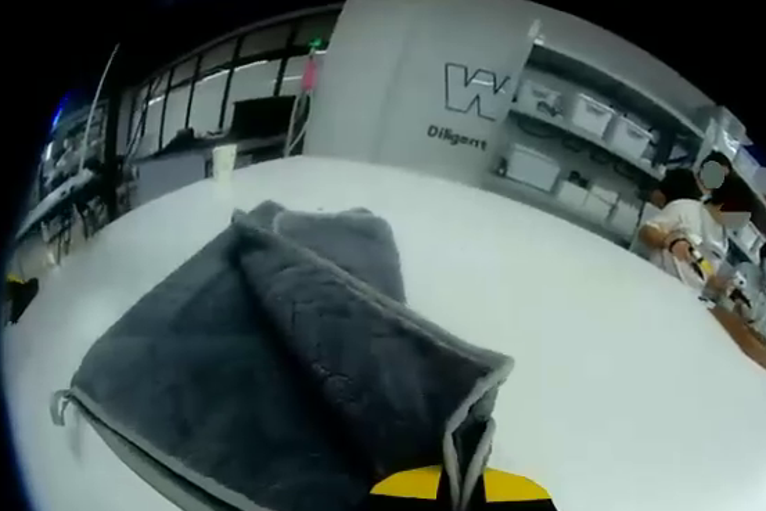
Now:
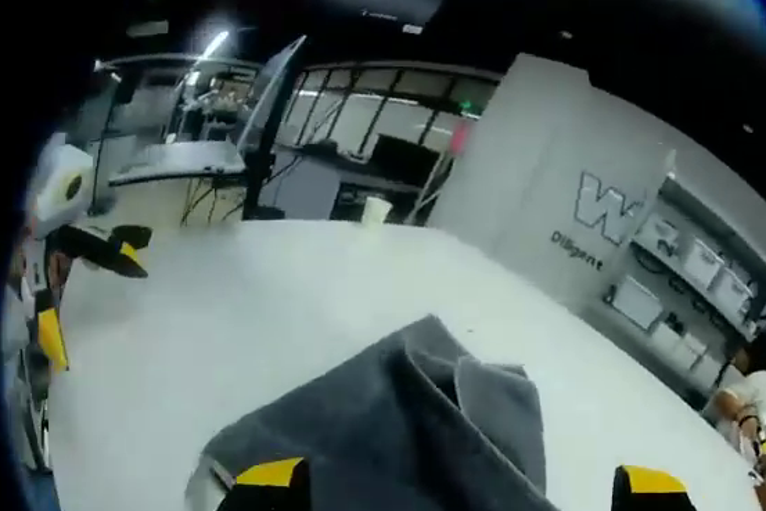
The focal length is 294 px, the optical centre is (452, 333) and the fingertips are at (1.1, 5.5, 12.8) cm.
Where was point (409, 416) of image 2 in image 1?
[238, 273]
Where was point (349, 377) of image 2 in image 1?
[188, 272]
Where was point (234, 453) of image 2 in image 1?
[88, 372]
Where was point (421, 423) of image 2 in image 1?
[242, 268]
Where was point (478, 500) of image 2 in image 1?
[287, 309]
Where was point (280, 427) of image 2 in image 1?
[123, 332]
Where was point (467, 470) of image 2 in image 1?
[276, 283]
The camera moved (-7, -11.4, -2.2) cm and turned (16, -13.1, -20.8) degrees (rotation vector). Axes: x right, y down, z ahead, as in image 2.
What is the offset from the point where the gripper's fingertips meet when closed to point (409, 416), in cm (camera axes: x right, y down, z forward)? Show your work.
Same point in image 1: (238, 273)
Lens distortion: too large to triangulate
Estimated depth ≈ 25.7 cm
Right of the camera ≈ -3.9 cm
Down from the camera ≈ 7.5 cm
Offset = (right, down, depth) - fingertips = (-3.9, 7.5, 25.7) - (1.1, 5.5, 12.8) = (-5.0, 2.0, 12.9) cm
Between the fingers? no
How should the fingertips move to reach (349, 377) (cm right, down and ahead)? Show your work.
Same point in image 1: (188, 272)
Lens distortion: too large to triangulate
Estimated depth ≈ 27.4 cm
Right of the camera ≈ -10.1 cm
Down from the camera ≈ 4.3 cm
Offset = (right, down, depth) - fingertips = (-10.1, 4.3, 27.4) - (1.1, 5.5, 12.8) = (-11.2, -1.2, 14.6) cm
Between the fingers? no
